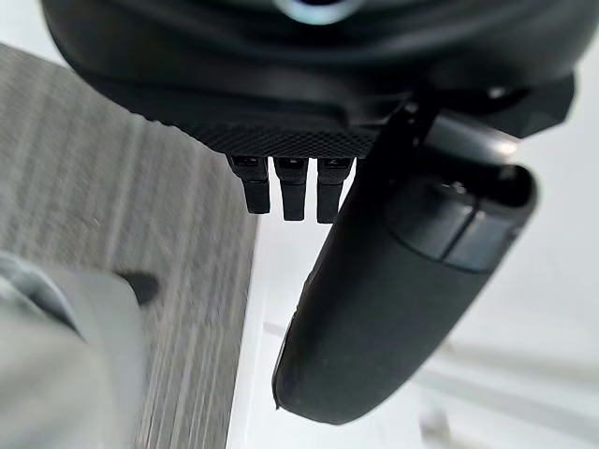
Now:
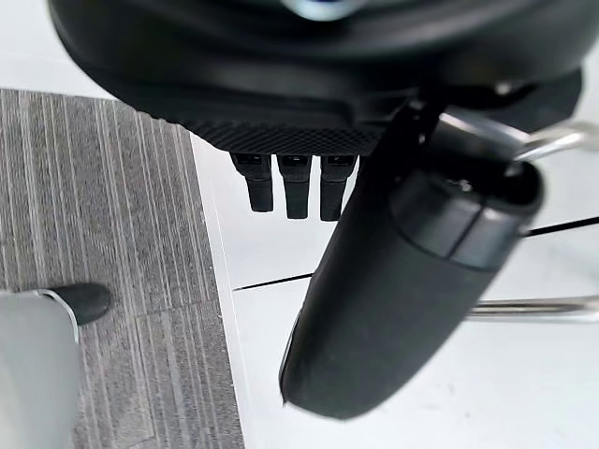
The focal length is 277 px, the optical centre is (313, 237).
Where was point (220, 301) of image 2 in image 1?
[244, 330]
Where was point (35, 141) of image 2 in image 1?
[146, 147]
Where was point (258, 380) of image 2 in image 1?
[266, 426]
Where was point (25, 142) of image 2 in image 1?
[138, 145]
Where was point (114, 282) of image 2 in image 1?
[165, 285]
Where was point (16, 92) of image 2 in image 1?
hidden
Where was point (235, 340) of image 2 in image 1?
[250, 376]
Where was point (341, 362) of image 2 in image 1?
on the gripper
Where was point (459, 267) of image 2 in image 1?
on the gripper
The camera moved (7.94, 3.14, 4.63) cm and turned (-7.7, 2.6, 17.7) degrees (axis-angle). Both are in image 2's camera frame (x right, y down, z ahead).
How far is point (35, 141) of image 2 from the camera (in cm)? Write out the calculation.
Match in image 1: (146, 147)
Lens distortion: too large to triangulate
Estimated depth ≈ 49.6 cm
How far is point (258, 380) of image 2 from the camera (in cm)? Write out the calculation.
Match in image 1: (266, 426)
Lens distortion: small
Corrected for the turn = (266, 426) rotated by (7.7, -2.6, -17.7) degrees = (307, 383)
Disparity in x = 307 - 258 = 49 px
Pixels from centre = 307 - 313 = -6 px
Depth = (focal length * move right - pixels from centre * move ahead) / disparity = (277 * 7.94 - (-6) * 4.63) / 49 = (2199.38 - (-27.78)) / 49 = 2227.16 / 49 = 45.5 cm
